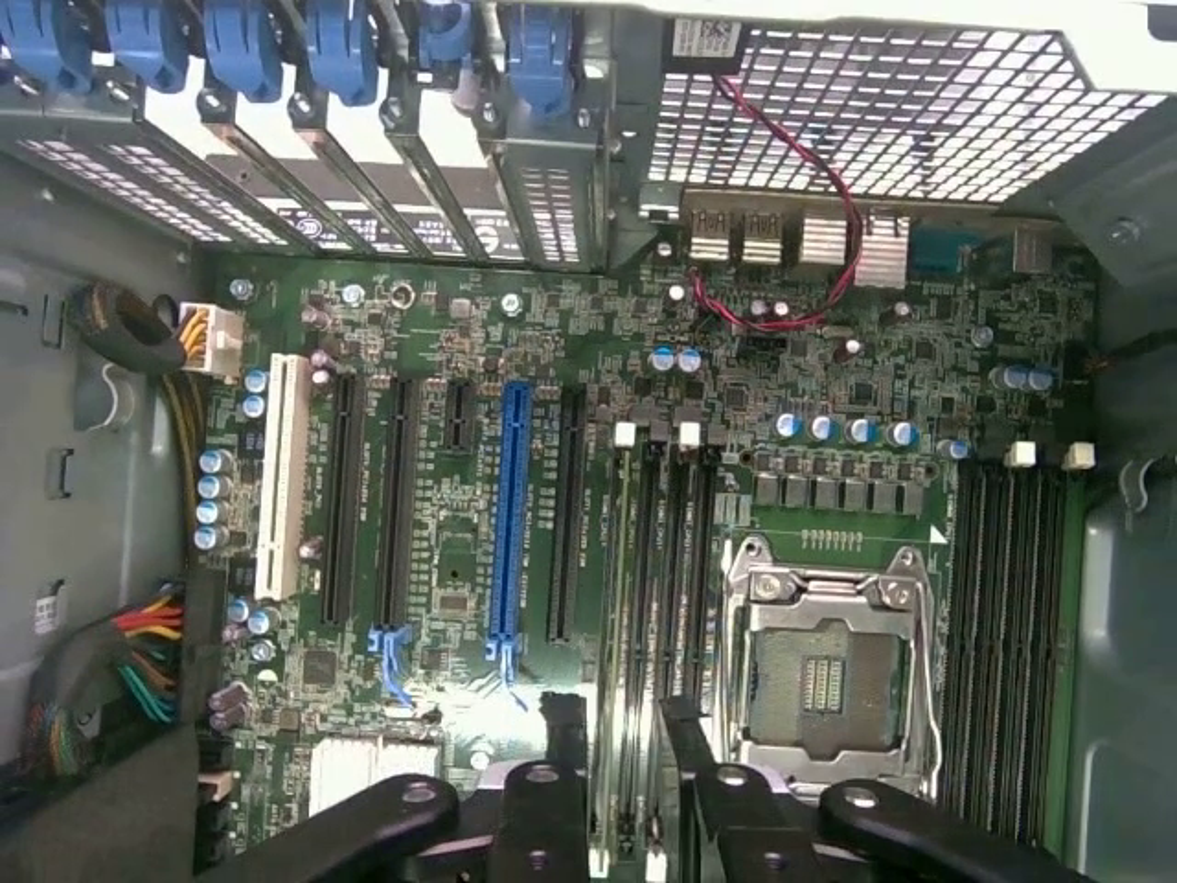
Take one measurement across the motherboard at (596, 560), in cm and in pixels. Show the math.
Physical size ≈ 27.5 cm
Opposite edges: (205, 564), (959, 558)
Apparent size = √((959 - 205)² + (564 - 558)²) = 754 px
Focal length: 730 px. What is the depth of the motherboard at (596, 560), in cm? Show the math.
Distance = focal length × physical size / apparent size = 730 × 27.5 / 754 = 26.6 cm
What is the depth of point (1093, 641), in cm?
25.5
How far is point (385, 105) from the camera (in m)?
0.155
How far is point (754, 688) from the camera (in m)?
0.258
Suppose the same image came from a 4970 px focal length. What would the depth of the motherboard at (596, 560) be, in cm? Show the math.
Distance = focal length × physical size / apparent size = 4970 × 27.5 / 754 = 181.3 cm
